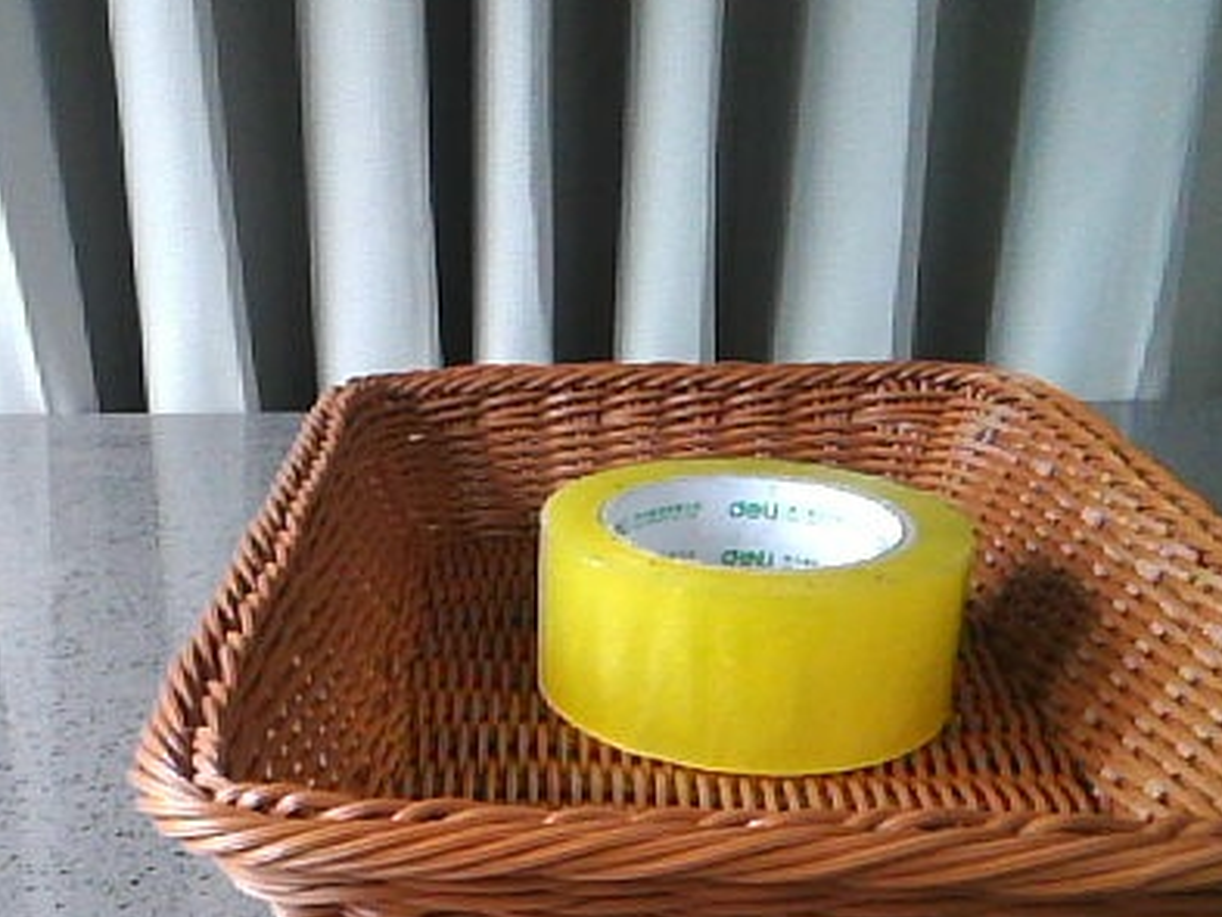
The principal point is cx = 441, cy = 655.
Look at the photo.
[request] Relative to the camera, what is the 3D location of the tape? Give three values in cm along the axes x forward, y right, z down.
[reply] (36.5, 7.5, -0.9)
